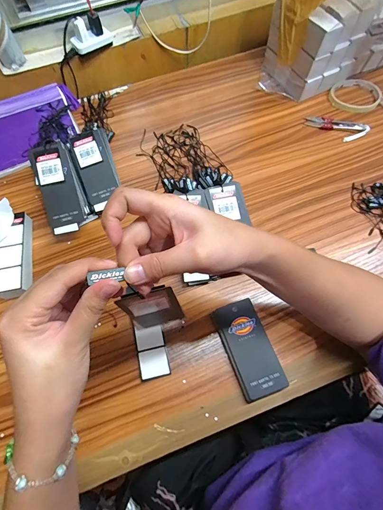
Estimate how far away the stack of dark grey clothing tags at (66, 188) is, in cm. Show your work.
Opposite edges: (41, 147), (76, 231)
Actual size ≈ 13.5 cm
Size in pixels = √((76 - 41)² + (231 - 147)²) = 91 px
Focal length ≈ 290 px
Distance from the camera = focal length × actual size / size in pixels = 290 × 13.5 / 91 = 43.0 cm
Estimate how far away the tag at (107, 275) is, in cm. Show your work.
Opposite edges: (86, 279), (124, 274)
Actual size ≈ 2.7 cm
Size in pixels = √((124 - 86)² + (279 - 274)²) = 38 px
Distance from the camera = focal length × actual size / size in pixels = 290 × 2.7 / 38 = 20.6 cm
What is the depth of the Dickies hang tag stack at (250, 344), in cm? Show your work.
Opposite edges: (230, 303), (269, 395)
Actual size ≈ 12.6 cm
Size in pixels = √((269 - 230)² + (395 - 303)²) = 100 px
Distance from the camera = focal length × actual size / size in pixels = 290 × 12.6 / 100 = 36.5 cm
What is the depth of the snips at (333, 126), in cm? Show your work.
Opposite edges: (304, 120), (370, 130)
Actual size ≈ 11.9 cm
Size in pixels = √((370 - 304)² + (130 - 120)²) = 67 px
Distance from the camera = focal length × actual size / size in pixels = 290 × 11.9 / 67 = 51.5 cm
